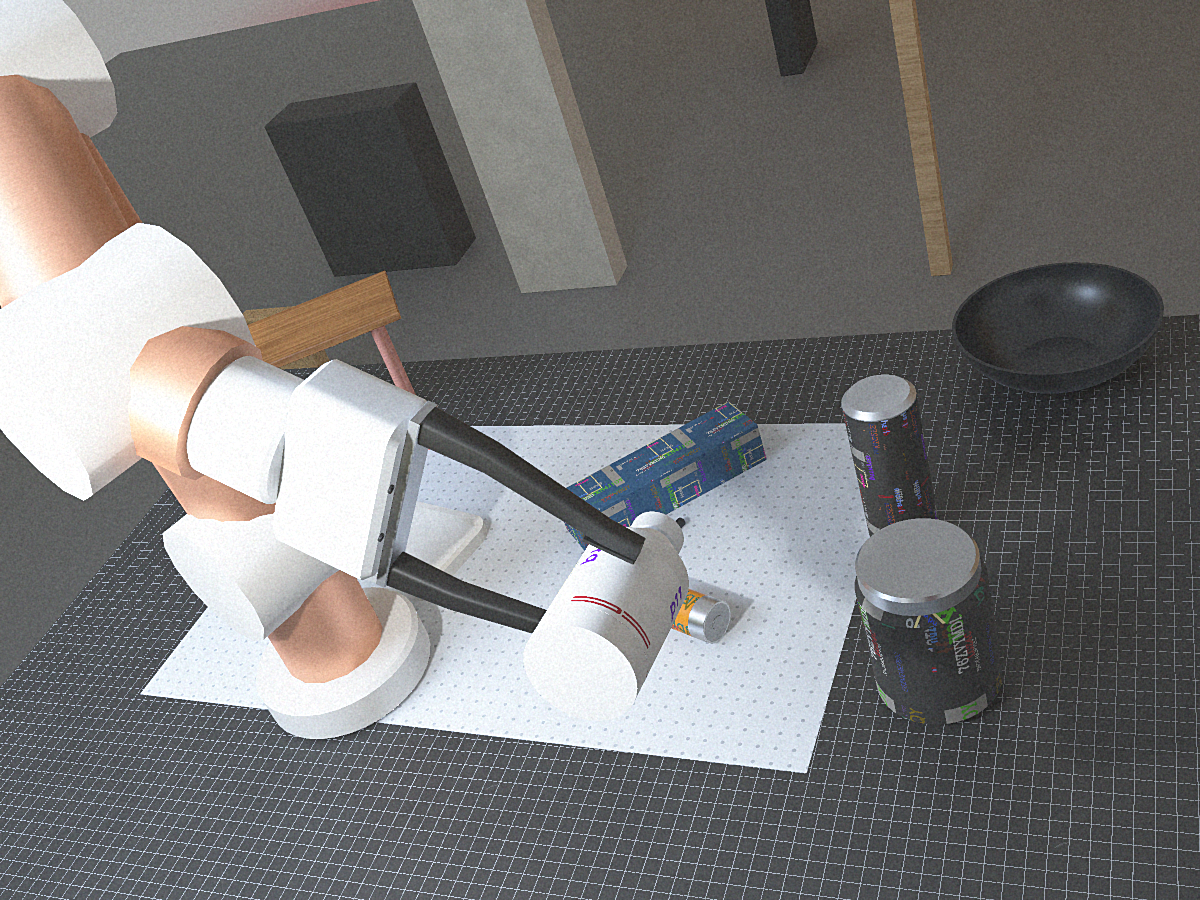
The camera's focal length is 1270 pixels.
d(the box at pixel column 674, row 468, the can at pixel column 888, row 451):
21.4cm
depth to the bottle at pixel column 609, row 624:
59.2cm
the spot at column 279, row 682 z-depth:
99.4cm
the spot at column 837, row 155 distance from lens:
331.3cm
